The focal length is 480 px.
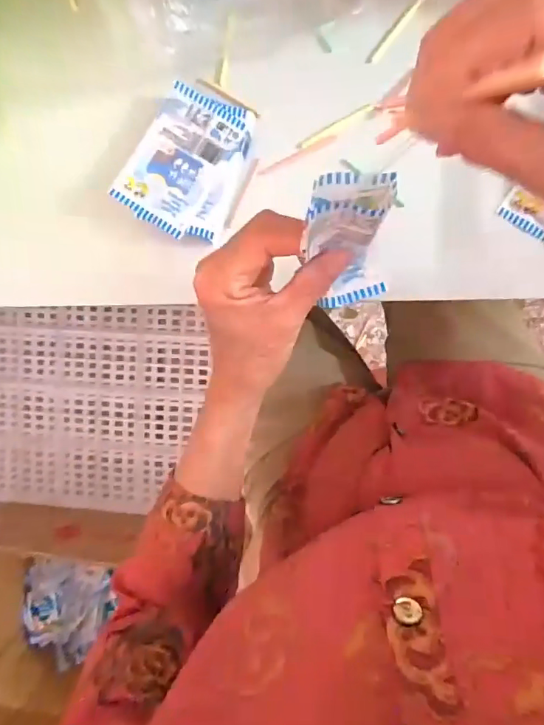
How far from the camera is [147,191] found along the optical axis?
0.383 meters

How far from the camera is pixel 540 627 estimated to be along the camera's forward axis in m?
0.224

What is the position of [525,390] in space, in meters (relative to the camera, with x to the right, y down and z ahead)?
(0.240, 0.025, 0.448)

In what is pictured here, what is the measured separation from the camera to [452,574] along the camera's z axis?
0.257 m

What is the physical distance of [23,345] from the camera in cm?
82.1

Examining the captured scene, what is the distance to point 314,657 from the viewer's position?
0.813 ft

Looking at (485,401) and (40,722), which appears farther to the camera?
(40,722)

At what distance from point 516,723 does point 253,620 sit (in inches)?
5.14

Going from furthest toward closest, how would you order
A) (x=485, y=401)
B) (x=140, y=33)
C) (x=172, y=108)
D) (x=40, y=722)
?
(x=40, y=722) > (x=485, y=401) > (x=172, y=108) > (x=140, y=33)

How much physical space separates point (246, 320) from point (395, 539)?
15.3cm

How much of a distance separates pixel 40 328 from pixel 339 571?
707mm

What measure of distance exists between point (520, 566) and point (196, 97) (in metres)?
0.386

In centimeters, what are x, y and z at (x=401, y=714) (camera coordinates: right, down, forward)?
(5.5, 14.8, 20.8)

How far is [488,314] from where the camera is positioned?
0.483 metres

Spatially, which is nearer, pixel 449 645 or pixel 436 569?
pixel 449 645

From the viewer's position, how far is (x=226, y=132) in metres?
0.373

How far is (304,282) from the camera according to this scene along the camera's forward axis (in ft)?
0.911

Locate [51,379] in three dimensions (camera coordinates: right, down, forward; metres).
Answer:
(-0.367, 0.025, 0.826)

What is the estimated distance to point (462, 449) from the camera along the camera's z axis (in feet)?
1.244

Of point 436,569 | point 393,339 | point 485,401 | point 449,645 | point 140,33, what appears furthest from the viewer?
point 393,339

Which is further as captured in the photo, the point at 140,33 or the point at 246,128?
the point at 246,128

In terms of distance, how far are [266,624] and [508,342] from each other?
367 millimetres

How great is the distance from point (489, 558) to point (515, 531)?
0.85 inches
